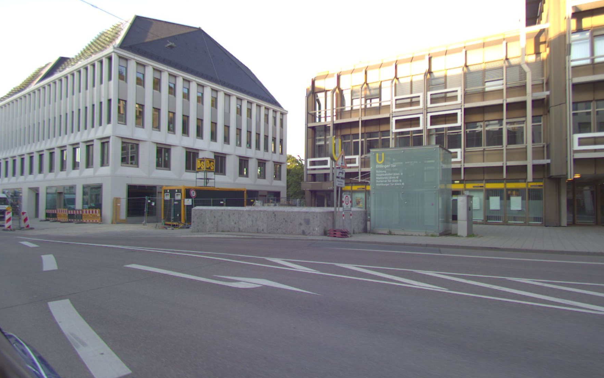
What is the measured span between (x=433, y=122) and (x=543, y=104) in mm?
6752

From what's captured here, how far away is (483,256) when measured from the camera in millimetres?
9791

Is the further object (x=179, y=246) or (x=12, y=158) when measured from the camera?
(x=12, y=158)

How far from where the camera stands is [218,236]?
1573 cm

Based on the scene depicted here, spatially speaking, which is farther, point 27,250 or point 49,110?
point 49,110

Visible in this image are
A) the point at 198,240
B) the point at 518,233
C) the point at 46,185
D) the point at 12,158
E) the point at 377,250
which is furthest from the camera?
the point at 12,158

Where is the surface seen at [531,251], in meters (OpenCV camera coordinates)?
(7.24, 1.93, 10.69)

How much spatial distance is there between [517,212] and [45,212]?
132 ft

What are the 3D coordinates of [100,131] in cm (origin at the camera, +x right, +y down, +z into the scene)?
(-1607, -441, 2762)

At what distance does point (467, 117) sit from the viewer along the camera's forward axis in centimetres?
2413

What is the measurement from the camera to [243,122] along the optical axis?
3791 centimetres

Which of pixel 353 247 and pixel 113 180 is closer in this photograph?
pixel 353 247

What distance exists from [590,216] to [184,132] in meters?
36.8

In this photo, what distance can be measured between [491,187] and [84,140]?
3195cm

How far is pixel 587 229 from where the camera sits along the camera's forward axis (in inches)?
789

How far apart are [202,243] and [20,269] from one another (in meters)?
5.77

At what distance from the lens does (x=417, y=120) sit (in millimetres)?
25961

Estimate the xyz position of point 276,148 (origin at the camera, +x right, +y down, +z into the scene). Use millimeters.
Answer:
(-3147, -4933, 42610)

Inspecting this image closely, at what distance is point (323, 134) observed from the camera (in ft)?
110

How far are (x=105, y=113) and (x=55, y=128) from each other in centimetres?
989

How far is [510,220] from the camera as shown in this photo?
77.1 ft

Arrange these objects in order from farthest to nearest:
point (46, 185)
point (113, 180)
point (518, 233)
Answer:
point (46, 185) > point (113, 180) > point (518, 233)

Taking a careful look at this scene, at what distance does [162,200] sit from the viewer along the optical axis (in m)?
29.9
